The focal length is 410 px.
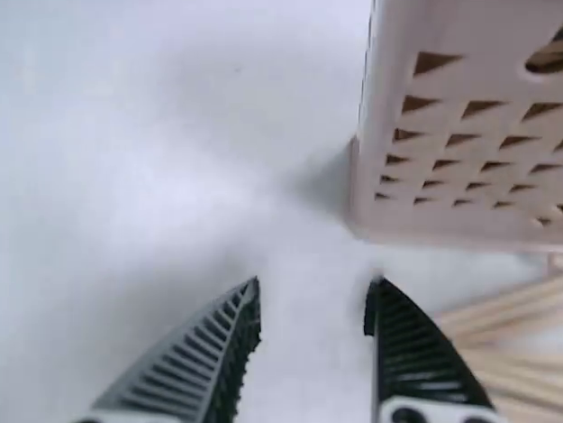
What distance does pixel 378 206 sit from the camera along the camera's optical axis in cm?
16.9

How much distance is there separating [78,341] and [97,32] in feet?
0.662

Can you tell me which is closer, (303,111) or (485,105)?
(485,105)

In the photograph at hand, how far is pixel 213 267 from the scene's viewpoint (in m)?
0.207

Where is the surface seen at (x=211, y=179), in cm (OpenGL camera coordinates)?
(-3.9, 1.7, -22.5)

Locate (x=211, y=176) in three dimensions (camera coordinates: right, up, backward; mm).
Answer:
(-39, 20, -226)

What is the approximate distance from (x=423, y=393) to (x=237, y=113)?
192 millimetres

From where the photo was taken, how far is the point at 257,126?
9.22 inches

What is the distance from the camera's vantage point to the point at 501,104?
3.97 inches

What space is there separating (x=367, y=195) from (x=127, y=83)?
0.179m

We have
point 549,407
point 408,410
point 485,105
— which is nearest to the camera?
point 408,410

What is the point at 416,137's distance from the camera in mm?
119

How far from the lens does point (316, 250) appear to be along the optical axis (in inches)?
8.03

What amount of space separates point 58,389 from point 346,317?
142 millimetres

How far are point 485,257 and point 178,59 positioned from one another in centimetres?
21.2

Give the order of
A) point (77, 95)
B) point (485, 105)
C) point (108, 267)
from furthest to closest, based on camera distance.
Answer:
point (77, 95) → point (108, 267) → point (485, 105)

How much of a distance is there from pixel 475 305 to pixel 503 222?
0.043 m

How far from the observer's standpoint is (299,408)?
0.593 ft

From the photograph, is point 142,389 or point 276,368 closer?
point 142,389

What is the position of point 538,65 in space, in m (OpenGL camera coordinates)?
(0.057, 0.032, -0.090)

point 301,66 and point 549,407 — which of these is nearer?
point 549,407

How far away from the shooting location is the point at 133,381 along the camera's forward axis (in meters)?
0.084

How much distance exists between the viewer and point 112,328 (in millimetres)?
203
